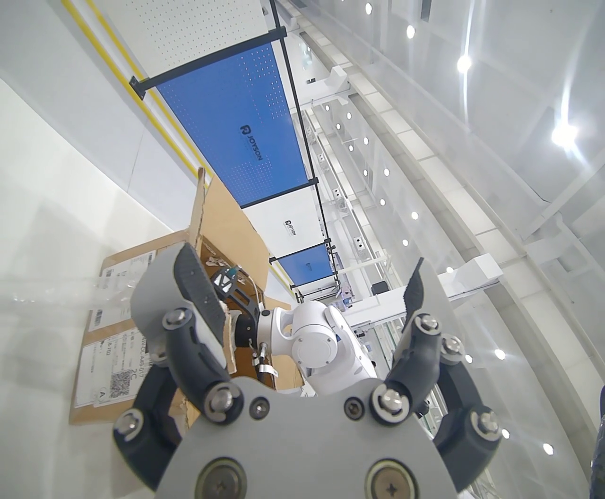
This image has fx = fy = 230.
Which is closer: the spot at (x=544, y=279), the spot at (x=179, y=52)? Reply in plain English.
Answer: Comparing how far the spot at (x=544, y=279) and the spot at (x=179, y=52) are from the camera, the nearer is the spot at (x=179, y=52).
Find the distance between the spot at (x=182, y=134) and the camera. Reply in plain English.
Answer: The spot at (x=182, y=134) has a depth from the camera of 1.96 metres.
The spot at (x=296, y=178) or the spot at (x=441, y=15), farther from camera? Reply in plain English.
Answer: For the spot at (x=296, y=178) versus the spot at (x=441, y=15), the deeper object is the spot at (x=441, y=15).
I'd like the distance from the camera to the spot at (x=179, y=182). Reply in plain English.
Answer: The photo places the spot at (x=179, y=182) at a depth of 1.84 metres.
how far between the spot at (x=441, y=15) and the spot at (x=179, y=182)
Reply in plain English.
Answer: The direct distance between the spot at (x=441, y=15) and the spot at (x=179, y=182) works out to 6.13 metres.
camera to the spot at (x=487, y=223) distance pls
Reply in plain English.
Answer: In this image, the depth of the spot at (x=487, y=223) is roughly 4.86 metres.
